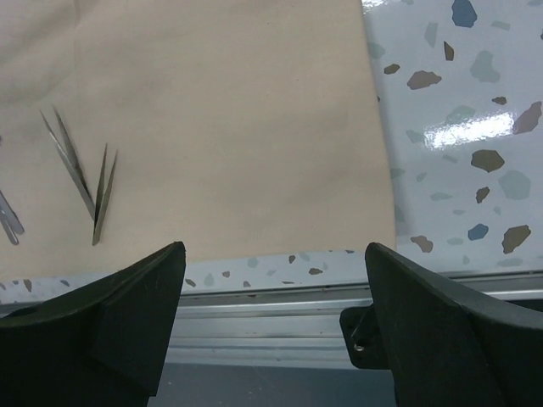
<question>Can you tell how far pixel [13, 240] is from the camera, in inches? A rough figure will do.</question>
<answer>17 inches</answer>
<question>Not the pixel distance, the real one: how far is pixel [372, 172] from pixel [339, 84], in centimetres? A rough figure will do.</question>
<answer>7 centimetres</answer>
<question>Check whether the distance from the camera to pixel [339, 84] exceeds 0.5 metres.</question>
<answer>nope</answer>
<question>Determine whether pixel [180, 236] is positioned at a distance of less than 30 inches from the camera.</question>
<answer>yep</answer>
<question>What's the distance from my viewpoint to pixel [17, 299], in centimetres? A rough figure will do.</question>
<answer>51 centimetres</answer>
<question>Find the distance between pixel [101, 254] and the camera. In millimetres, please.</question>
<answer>401 millimetres</answer>
